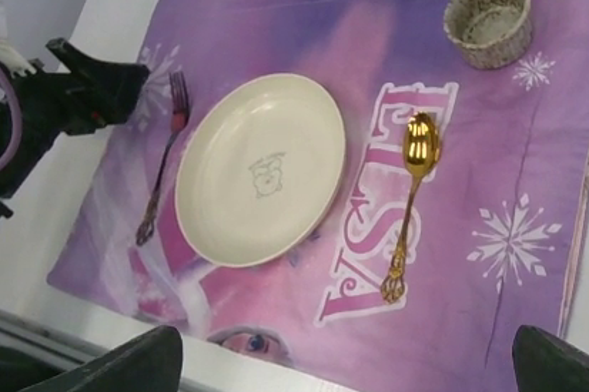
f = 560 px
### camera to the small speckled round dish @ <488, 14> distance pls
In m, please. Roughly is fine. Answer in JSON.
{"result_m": 0.49}

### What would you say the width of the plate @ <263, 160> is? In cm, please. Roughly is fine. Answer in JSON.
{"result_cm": 20}

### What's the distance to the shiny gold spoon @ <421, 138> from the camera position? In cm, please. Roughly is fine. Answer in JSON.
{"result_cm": 47}

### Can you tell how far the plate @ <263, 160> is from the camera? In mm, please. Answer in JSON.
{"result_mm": 561}

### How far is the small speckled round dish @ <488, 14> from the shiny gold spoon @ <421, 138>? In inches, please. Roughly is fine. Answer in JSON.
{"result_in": 5}

